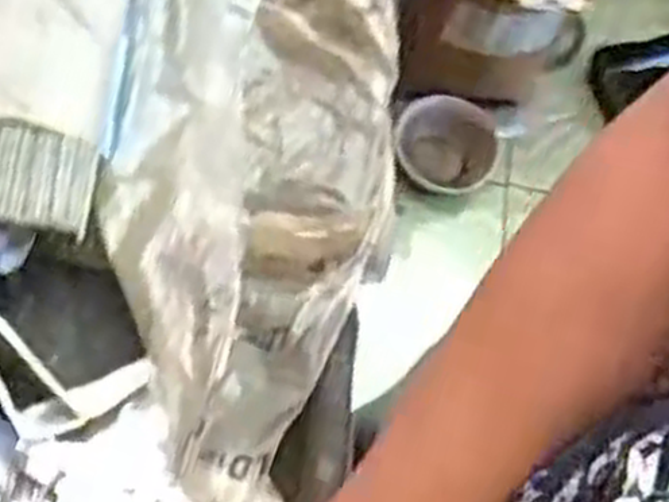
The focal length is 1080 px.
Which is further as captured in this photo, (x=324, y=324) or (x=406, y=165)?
(x=406, y=165)

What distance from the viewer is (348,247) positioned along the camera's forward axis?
0.649 m

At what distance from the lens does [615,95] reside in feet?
5.458

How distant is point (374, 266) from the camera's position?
687 millimetres

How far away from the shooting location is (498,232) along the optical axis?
1.611 meters

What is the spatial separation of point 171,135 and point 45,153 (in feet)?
0.299

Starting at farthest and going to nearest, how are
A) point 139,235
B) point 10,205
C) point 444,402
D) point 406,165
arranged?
point 406,165
point 139,235
point 10,205
point 444,402

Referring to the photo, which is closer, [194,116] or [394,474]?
[394,474]

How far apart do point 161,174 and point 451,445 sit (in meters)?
0.283

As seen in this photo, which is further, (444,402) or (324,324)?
(324,324)

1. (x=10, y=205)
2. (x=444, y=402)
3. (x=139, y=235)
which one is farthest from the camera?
(x=139, y=235)

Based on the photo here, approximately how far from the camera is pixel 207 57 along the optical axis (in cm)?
72.0

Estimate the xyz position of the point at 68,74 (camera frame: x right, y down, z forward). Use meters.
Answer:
(-0.165, -0.109, 0.653)

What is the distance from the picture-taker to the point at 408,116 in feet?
5.082

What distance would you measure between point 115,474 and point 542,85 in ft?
3.764

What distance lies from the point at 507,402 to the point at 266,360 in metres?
0.212

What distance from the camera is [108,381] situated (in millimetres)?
632

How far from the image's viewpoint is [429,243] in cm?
160.9

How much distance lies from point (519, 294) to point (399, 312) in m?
1.199

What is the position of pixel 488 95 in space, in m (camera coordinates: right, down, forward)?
(0.219, -0.226, 1.606)

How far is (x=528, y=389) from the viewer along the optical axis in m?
0.456

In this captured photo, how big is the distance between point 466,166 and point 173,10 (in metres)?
0.913

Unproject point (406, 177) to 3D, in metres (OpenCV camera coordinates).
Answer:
(0.098, -0.103, 1.542)
